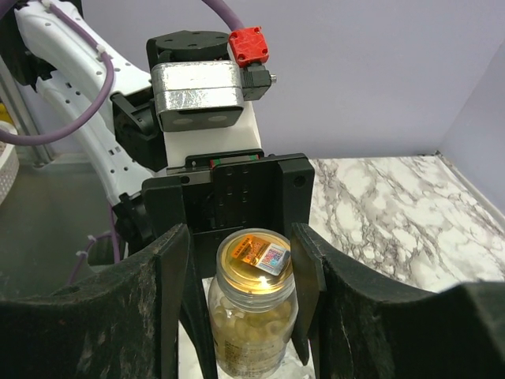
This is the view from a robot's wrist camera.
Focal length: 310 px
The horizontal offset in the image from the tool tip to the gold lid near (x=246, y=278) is 3 mm right.
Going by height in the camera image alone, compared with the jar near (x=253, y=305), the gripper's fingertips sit higher.
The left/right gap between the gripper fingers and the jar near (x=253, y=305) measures 6 mm right.
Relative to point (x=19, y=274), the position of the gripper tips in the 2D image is higher.
